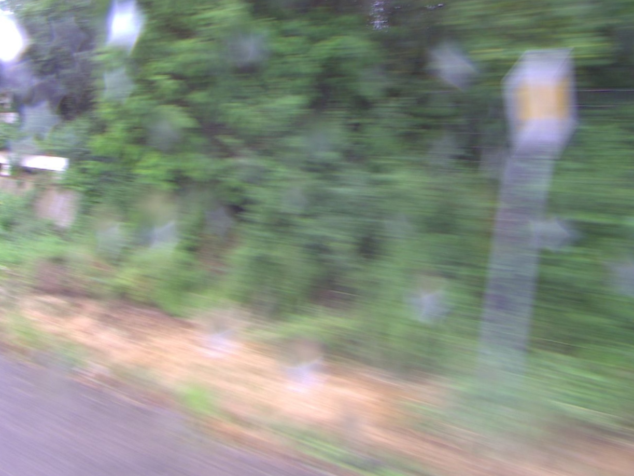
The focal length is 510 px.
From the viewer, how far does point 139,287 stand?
6.22 m

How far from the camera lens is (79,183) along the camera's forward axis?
950 centimetres

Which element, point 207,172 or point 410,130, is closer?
point 410,130

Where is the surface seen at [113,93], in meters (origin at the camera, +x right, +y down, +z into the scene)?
(-2.86, -1.95, 6.96)

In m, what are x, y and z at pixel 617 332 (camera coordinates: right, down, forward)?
(2.49, 0.76, 4.51)

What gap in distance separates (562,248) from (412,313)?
175cm

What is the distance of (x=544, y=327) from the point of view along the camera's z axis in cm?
515

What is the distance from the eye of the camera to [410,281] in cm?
507

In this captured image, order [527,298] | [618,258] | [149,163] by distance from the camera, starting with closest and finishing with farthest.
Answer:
[618,258] → [527,298] → [149,163]

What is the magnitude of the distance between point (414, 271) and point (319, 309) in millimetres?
1528

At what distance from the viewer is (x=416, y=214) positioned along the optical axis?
5.43 m

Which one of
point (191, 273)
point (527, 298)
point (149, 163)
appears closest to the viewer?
point (527, 298)

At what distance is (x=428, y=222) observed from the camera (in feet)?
17.7

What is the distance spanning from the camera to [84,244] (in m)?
6.93

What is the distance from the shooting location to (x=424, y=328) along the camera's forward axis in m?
4.75

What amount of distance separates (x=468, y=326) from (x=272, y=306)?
2295 mm

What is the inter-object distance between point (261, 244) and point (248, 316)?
0.85 metres

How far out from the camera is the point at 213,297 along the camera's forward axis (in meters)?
6.25

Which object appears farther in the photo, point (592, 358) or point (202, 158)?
point (202, 158)

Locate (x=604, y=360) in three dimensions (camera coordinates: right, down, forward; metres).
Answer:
(2.34, 0.97, 4.44)

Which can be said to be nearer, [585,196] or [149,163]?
[585,196]

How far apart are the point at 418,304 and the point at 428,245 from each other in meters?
0.59

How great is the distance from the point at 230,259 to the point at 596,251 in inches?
151
